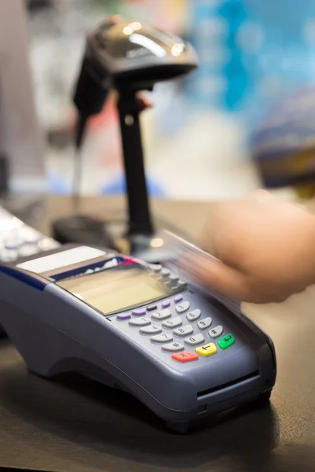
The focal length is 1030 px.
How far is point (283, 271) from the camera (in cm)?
61.1
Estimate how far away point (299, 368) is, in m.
0.72
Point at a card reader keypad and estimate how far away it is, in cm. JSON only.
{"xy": [179, 327], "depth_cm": 65.7}
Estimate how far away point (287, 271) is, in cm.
61.1
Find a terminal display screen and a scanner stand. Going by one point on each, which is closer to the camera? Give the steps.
Terminal display screen: pixel (116, 288), depth ≈ 69.2 cm
Scanner stand: pixel (137, 200), depth ≈ 99.5 cm
Compare the depths: 69.2 < 99.5
Closer: terminal display screen
